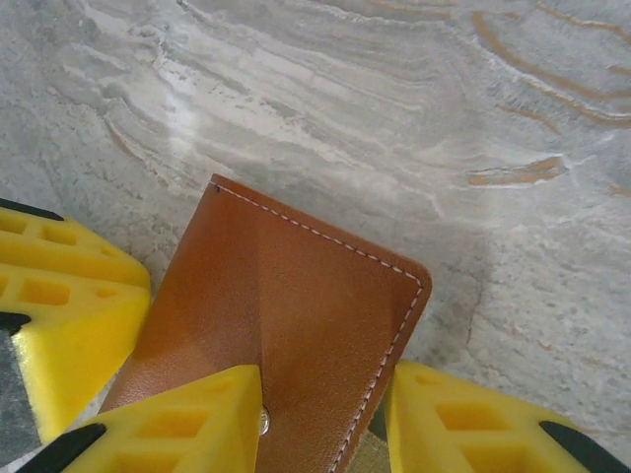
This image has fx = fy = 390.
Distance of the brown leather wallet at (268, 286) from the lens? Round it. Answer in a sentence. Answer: It's roughly 10 cm from the lens.
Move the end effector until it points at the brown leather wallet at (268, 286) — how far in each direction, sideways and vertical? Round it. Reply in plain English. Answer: Needs 1 cm left and 2 cm up to point at the brown leather wallet at (268, 286).
